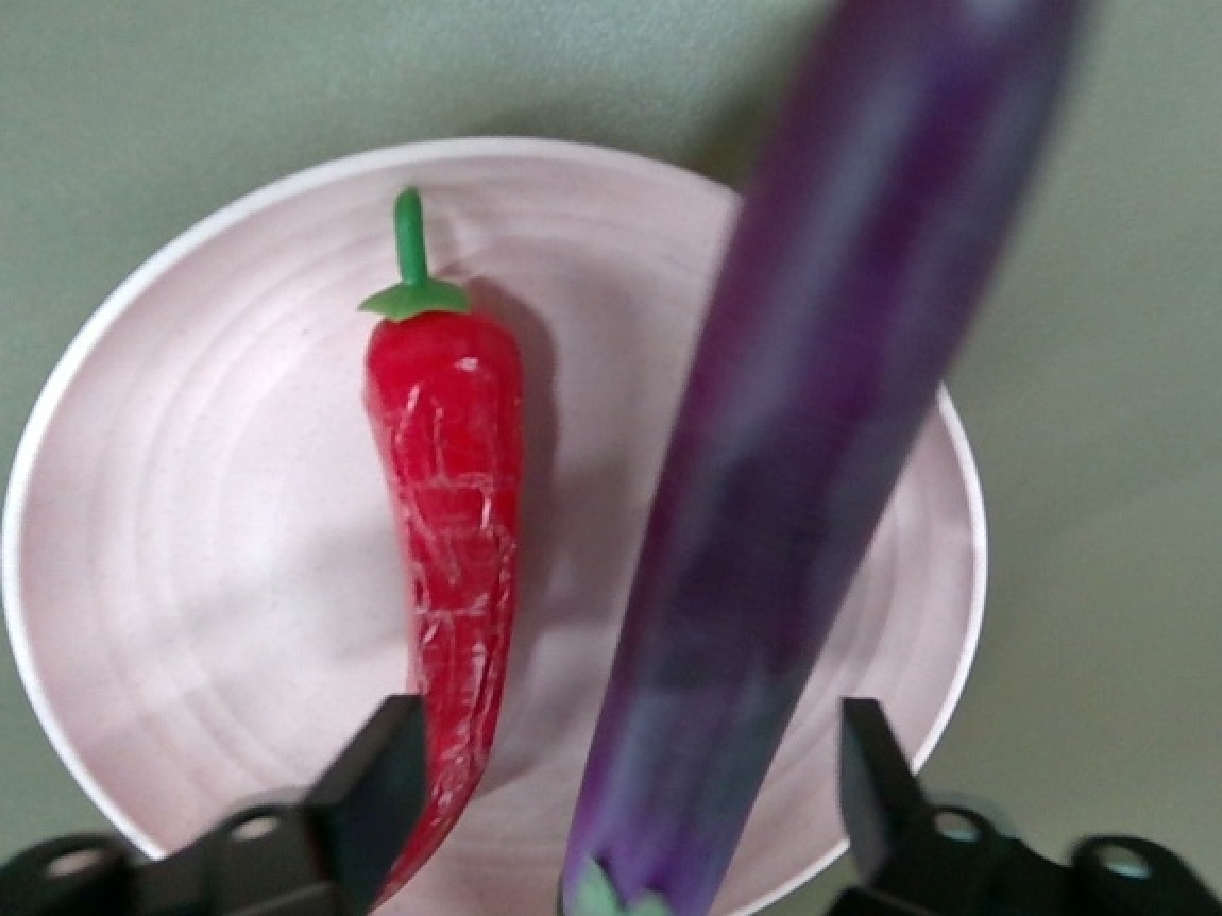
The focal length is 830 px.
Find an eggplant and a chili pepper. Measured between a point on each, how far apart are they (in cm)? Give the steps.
Eggplant: at (895, 166), depth ~ 14.3 cm
Chili pepper: at (440, 364), depth ~ 14.9 cm
Gap in the image plane ~ 8.8 cm
Depth gap = 14.9 - 14.3 = 0.6 cm
Total distance = sqrt(gap in the image plane**2 + depth gap**2) = sqrt(8.8**2 + 0.6**2) = 8.8 cm
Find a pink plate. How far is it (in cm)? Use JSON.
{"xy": [205, 617], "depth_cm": 18.0}
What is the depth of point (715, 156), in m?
0.169
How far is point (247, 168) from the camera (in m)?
0.160
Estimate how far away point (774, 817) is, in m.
0.207
